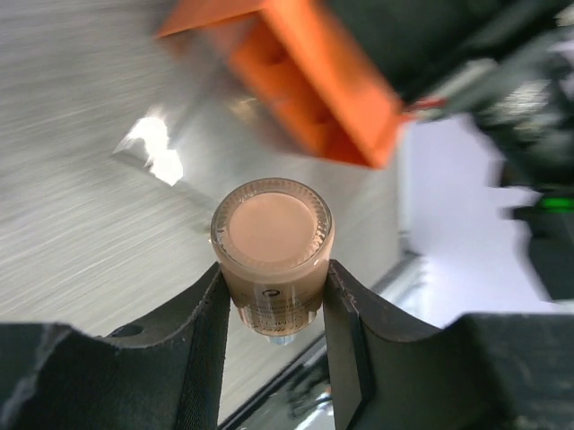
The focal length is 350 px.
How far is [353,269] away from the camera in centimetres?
58.8

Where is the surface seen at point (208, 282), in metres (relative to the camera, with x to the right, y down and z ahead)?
(-0.025, 0.020, 0.110)

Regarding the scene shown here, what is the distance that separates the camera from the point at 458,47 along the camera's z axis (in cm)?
19.2

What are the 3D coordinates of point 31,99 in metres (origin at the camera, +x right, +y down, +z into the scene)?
(-0.178, -0.082, 0.242)

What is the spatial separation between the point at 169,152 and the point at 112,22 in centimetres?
10.8

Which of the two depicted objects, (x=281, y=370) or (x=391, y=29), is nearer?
(x=391, y=29)

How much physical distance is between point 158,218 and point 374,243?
39.9cm

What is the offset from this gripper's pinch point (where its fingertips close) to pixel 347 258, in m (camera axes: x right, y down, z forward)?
(0.099, 0.048, 0.418)

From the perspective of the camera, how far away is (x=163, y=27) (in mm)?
288

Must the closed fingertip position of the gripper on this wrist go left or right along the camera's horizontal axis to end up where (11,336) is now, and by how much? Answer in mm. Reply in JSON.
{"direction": "left", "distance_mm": 23}

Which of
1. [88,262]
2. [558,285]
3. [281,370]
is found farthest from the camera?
[281,370]

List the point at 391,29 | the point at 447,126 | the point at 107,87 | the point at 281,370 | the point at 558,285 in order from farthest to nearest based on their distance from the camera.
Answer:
the point at 447,126 > the point at 281,370 > the point at 107,87 > the point at 558,285 > the point at 391,29

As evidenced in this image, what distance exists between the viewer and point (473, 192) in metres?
0.62

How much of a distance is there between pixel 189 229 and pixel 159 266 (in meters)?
0.05

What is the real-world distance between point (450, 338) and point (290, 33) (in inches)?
8.02

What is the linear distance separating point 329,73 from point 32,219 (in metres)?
0.24

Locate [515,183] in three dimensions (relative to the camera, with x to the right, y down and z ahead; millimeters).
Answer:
(164, -24, 252)

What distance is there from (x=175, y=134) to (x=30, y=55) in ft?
0.38

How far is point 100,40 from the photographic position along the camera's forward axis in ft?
0.86

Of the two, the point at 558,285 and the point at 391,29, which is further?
the point at 558,285

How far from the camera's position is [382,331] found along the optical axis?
0.07 meters

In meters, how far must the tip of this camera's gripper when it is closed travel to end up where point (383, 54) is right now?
0.14

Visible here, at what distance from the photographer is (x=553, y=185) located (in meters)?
0.23

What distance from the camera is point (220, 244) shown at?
10.9 centimetres

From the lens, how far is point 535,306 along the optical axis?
63.1cm

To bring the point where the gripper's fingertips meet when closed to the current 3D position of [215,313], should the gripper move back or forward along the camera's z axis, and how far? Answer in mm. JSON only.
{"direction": "back", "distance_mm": 56}

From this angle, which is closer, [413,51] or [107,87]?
[413,51]
